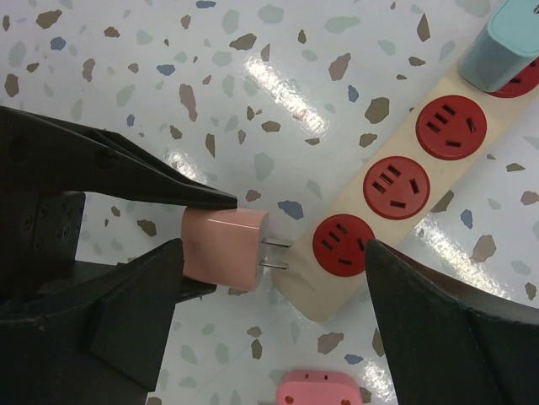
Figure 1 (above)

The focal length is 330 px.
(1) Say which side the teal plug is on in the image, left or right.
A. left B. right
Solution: B
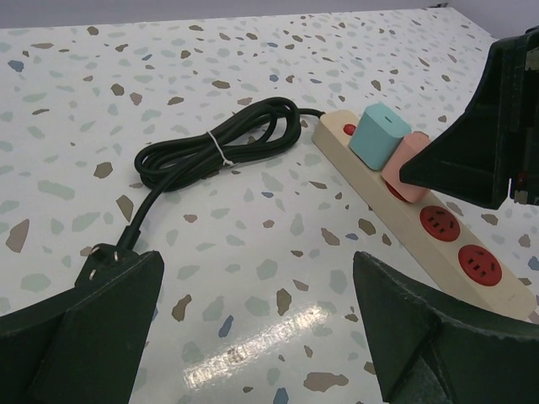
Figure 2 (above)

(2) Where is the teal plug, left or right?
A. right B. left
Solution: A
